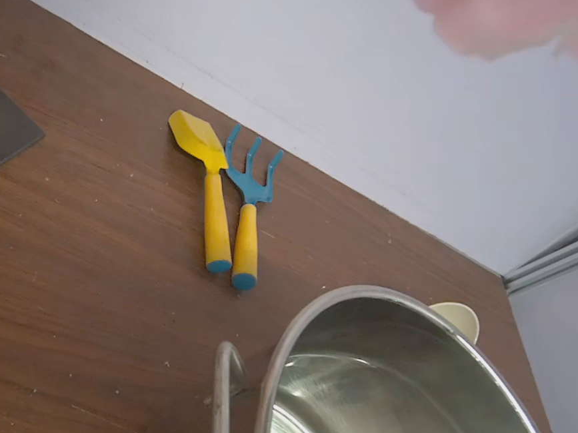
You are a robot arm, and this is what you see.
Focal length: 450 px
Need depth of the spot at pixel (133, 266) from the camera. Use a full sentence.
In camera coordinates, the spot at pixel (133, 266) has a depth of 40.0 cm.
From where the camera is, is the spot at pixel (524, 286) the more distant one compared to the spot at pixel (330, 430)?
Yes.
Estimate the real-world distance between the spot at pixel (449, 215) and the spot at pixel (133, 266). Use a full sentence.
distance from the spot at pixel (449, 215) to the spot at pixel (133, 266) is roughly 59.7 cm
which one closer to camera, the spot at pixel (44, 157) or the spot at pixel (449, 215)? Use a full sentence.
Depth-wise, of the spot at pixel (44, 157) and the spot at pixel (449, 215), the nearer is the spot at pixel (44, 157).
What is the distance between the camera and the spot at pixel (49, 109)? Use a full sentence.
The spot at pixel (49, 109) sits 42.7 cm from the camera.
At what distance from the camera does the spot at pixel (239, 237) appear? Use a full sentence.
The distance between the lens and the spot at pixel (239, 237) is 48.6 cm.
How far do you reckon the spot at pixel (330, 430) is from the spot at pixel (239, 237)? Use a full sentence.
The spot at pixel (330, 430) and the spot at pixel (239, 237) are 19.8 cm apart.
